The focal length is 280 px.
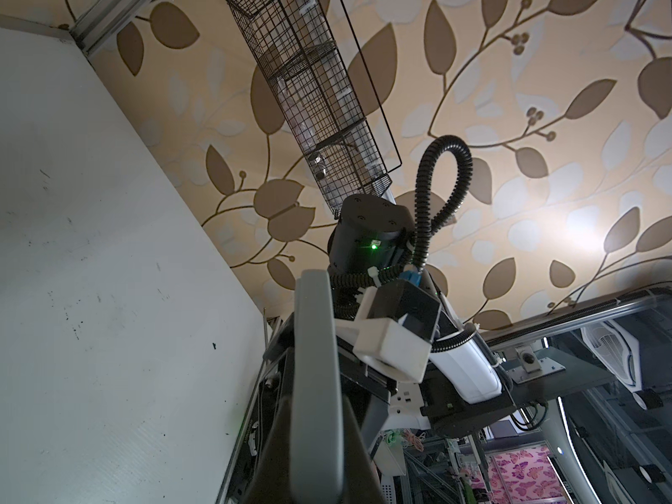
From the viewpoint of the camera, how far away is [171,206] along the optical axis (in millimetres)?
567

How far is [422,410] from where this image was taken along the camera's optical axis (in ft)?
1.485

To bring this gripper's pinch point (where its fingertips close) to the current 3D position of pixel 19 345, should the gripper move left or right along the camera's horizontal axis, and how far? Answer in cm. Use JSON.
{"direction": "left", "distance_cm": 33.8}

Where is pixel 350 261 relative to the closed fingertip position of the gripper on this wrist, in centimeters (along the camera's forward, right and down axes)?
(15.8, 2.0, -4.3)

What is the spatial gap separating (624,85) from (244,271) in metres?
0.872

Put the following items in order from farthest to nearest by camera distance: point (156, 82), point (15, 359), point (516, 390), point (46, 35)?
point (516, 390)
point (156, 82)
point (46, 35)
point (15, 359)

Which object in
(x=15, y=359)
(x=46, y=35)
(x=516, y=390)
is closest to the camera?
(x=15, y=359)

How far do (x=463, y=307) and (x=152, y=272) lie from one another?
0.726 metres

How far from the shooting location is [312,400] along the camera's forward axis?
6.3 cm

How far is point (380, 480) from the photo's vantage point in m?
1.094

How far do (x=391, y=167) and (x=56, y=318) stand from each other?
1.971 feet

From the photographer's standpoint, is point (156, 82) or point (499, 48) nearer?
point (499, 48)

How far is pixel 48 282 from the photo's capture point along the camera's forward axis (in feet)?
1.063

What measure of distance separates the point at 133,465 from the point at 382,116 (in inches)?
26.19

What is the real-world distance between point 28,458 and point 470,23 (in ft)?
2.734

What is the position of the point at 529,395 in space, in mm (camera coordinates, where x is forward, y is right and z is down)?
(676, 438, 305)

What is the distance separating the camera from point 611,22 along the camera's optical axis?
1.691 feet

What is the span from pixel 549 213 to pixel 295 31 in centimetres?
63.3

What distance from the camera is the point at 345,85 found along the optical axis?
532mm

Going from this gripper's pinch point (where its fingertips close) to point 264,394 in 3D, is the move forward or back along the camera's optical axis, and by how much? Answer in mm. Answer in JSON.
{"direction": "forward", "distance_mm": 124}

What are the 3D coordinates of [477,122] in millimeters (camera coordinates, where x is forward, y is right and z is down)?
(584, 280, -242)

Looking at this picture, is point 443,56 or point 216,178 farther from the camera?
point 216,178

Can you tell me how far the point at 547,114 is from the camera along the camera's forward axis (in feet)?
1.887

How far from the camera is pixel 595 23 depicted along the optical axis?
20.33 inches

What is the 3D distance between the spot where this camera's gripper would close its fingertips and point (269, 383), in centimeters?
14.1

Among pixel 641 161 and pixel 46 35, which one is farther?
pixel 641 161

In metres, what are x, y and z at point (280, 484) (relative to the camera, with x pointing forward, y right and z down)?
(0.059, -0.012, 0.047)
